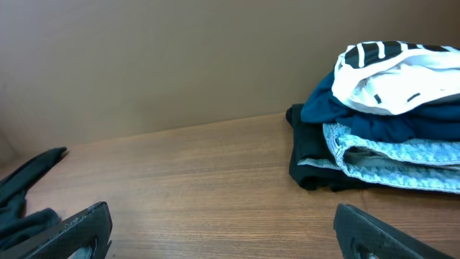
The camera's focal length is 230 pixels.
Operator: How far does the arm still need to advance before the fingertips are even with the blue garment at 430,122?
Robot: 21.6 cm
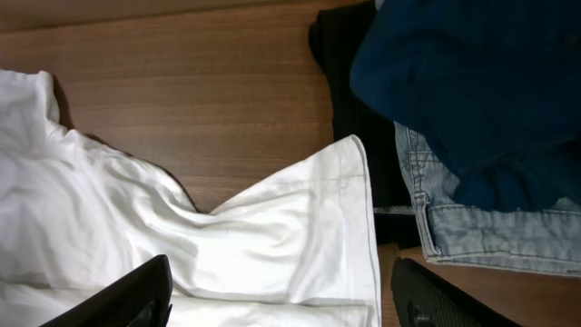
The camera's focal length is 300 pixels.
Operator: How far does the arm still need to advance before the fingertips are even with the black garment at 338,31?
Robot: 27.7 cm
